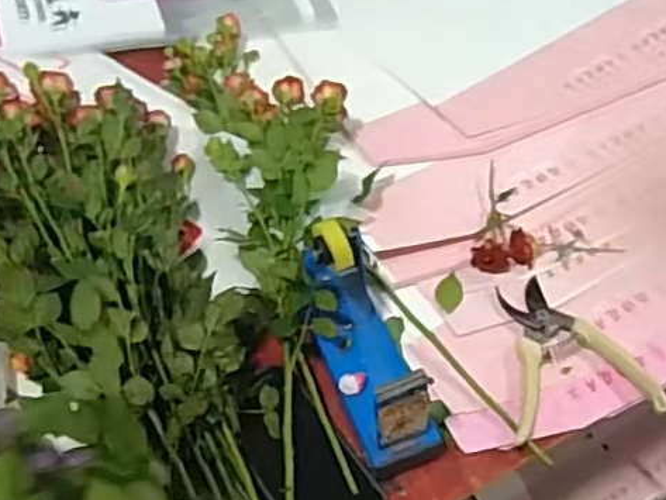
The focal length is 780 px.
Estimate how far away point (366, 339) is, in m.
0.598
